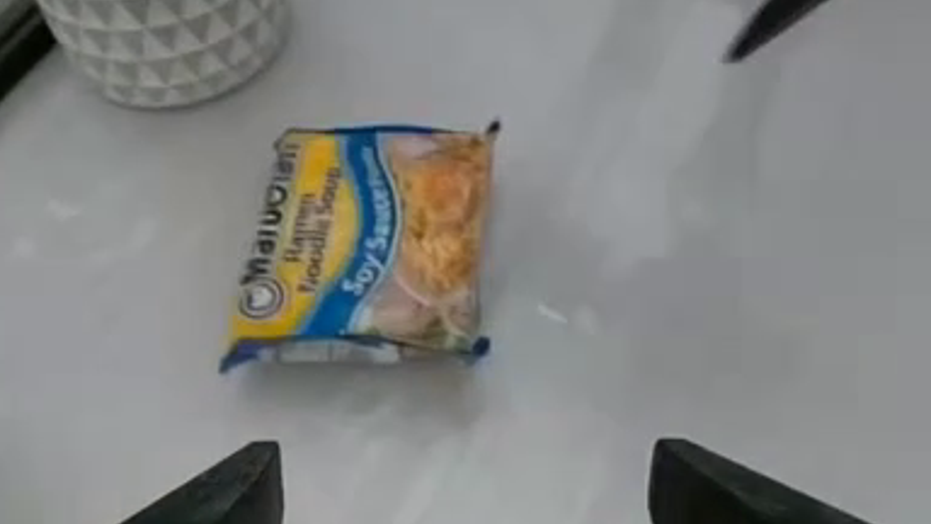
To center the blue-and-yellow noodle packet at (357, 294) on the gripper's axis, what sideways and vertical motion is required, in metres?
left by 0.028 metres, down by 0.033 metres
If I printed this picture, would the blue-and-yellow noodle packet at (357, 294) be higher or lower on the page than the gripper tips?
higher
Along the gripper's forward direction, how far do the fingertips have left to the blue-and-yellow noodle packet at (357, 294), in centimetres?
~21.5 centimetres
